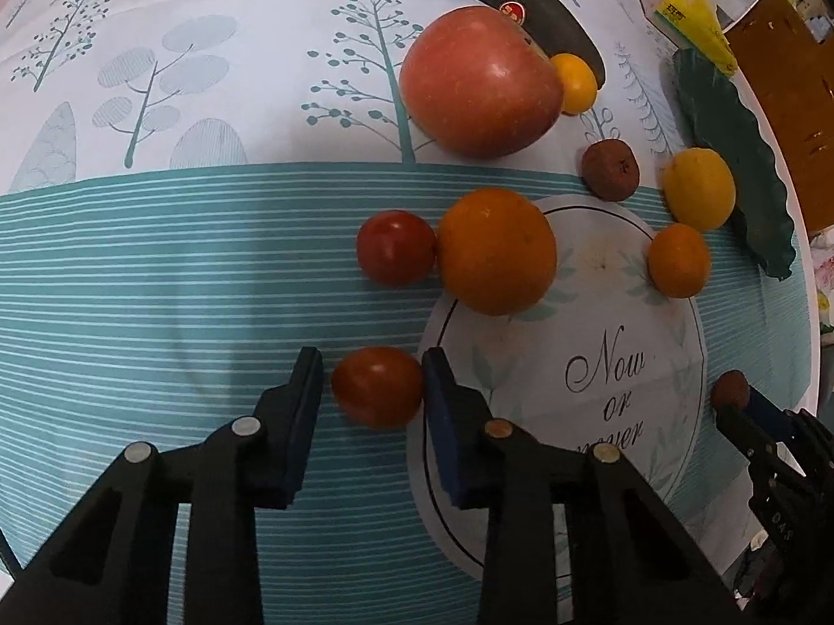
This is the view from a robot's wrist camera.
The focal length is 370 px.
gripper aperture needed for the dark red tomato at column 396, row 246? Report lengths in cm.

Around 2.6 centimeters.

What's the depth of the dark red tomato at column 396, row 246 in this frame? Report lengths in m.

Around 0.118 meters.

